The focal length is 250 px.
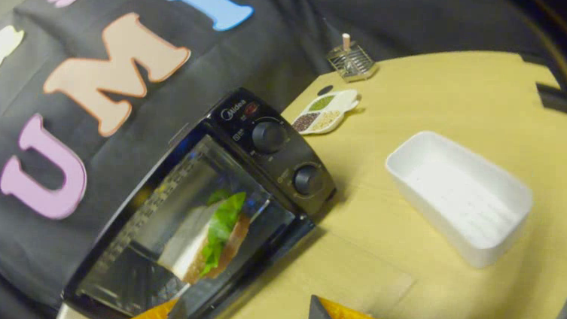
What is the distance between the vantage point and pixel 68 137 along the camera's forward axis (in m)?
0.496

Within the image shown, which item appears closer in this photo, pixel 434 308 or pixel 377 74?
pixel 434 308

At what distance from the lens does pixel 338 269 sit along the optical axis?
0.221 meters

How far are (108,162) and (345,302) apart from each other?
0.673m

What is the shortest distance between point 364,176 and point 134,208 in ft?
0.922

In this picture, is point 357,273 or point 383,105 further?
point 383,105

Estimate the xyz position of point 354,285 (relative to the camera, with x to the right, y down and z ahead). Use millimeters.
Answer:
(70, 127, 192)

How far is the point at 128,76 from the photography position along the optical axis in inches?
21.87

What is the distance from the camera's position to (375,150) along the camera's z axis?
35.0 cm

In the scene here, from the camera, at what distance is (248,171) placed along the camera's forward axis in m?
0.253

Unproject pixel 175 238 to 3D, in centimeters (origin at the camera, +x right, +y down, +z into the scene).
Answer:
(-11.0, 9.1, 22.2)

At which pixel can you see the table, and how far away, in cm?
(439, 90), 34.7 cm

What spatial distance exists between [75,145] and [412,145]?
0.753m

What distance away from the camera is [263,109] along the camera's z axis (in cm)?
24.9

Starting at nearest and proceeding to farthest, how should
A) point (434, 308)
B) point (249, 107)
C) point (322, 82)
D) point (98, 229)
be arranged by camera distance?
point (434, 308)
point (249, 107)
point (98, 229)
point (322, 82)

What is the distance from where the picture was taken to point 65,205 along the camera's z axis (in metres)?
0.500

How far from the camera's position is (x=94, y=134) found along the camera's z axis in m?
0.532

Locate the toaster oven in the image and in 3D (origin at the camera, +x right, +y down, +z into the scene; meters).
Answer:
[204,217], at (-0.079, 0.065, 0.230)

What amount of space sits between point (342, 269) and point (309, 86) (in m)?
0.713
